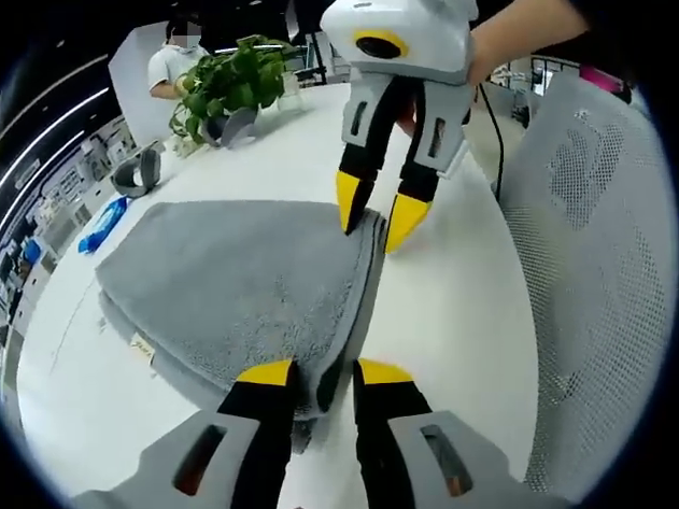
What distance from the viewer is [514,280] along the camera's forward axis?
14.3 centimetres

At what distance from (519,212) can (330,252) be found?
19.4 centimetres

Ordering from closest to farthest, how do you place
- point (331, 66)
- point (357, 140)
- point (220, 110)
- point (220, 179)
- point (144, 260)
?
point (357, 140) < point (144, 260) < point (220, 179) < point (220, 110) < point (331, 66)

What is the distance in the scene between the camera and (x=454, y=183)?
239mm

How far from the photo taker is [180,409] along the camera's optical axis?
10.1 centimetres

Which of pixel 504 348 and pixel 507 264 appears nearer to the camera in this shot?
pixel 504 348

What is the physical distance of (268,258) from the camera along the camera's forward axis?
0.576 feet

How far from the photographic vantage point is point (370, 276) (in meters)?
0.16

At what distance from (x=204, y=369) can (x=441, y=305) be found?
16.1 cm

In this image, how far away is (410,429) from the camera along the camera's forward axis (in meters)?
0.05

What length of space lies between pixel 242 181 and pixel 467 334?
332 mm

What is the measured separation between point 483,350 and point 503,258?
0.284 ft

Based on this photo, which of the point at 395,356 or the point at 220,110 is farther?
the point at 220,110

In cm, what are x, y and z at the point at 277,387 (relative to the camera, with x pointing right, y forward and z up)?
(-2.5, 7.9, -5.4)

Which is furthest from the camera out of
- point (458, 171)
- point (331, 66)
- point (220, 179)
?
point (331, 66)

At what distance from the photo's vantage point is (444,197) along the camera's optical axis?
0.22 metres

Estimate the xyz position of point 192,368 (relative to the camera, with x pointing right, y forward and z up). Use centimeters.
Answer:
(-9.7, 11.4, -7.5)

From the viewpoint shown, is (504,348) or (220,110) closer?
(504,348)

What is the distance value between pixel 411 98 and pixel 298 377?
202mm

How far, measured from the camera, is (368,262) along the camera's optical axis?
16.3 cm

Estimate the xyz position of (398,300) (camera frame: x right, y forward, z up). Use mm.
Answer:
(40, 148, -31)

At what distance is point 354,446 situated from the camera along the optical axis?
0.288 ft

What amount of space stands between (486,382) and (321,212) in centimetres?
19.0
